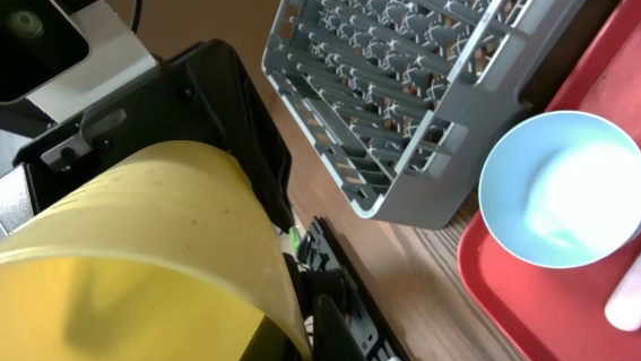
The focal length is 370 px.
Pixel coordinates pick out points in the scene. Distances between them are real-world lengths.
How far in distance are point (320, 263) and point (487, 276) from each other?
270 millimetres

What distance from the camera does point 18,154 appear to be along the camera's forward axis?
0.484ft

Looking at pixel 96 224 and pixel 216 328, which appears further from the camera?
pixel 216 328

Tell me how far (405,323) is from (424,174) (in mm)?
205

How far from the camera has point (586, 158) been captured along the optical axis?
0.30 m

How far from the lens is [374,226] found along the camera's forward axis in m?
0.53

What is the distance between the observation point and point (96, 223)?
2.51 inches

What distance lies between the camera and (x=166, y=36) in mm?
764

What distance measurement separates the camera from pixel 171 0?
73.7 cm

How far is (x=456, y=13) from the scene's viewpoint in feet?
1.24

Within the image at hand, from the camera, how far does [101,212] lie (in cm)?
6.7

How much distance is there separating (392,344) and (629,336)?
0.24 metres

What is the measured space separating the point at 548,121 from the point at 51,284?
0.33 metres

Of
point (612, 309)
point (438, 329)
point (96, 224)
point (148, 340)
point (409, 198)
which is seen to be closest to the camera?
point (96, 224)

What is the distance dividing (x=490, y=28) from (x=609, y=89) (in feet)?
0.35

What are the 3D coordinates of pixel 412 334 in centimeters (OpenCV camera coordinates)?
(11.0, 18.6, 44.9)

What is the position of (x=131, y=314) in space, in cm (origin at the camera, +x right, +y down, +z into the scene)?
(-5.7, 4.0, 10.7)

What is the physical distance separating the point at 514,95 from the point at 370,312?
0.31 m

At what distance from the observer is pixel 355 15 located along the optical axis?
56.7cm

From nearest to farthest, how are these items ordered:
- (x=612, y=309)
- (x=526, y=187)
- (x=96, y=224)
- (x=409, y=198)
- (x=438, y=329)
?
(x=96, y=224), (x=612, y=309), (x=526, y=187), (x=409, y=198), (x=438, y=329)

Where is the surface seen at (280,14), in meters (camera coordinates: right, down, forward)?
(-0.073, -0.303, 0.662)

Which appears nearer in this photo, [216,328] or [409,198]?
[216,328]

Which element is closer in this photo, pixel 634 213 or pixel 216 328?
pixel 216 328
